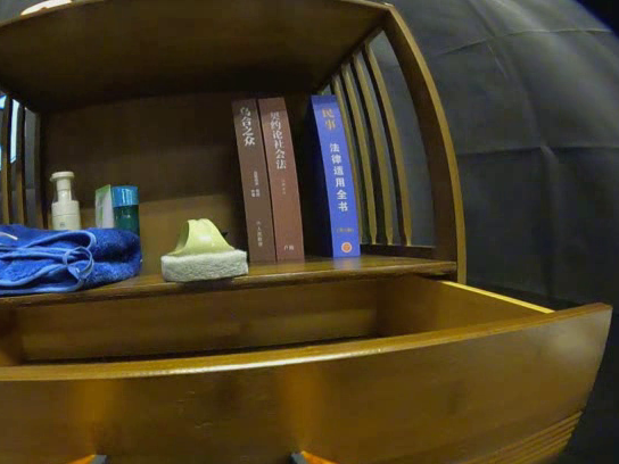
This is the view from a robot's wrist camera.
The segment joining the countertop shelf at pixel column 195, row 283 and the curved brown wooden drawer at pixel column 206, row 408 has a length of 17 cm.
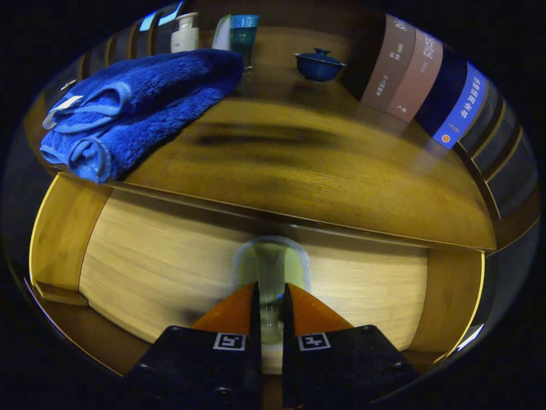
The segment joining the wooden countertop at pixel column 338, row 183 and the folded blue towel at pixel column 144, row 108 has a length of 12 cm.
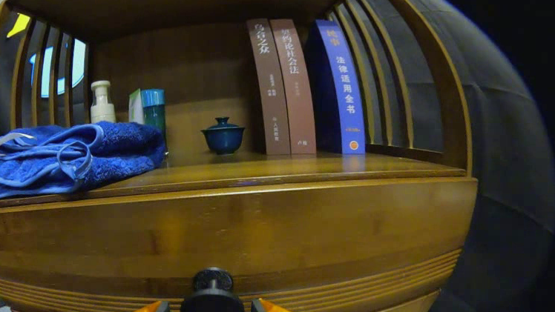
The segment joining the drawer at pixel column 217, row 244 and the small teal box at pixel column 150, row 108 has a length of 30 cm.
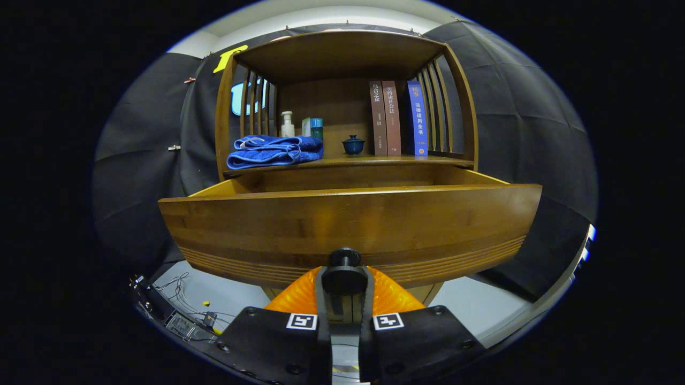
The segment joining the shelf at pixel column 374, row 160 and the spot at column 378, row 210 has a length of 17 cm.
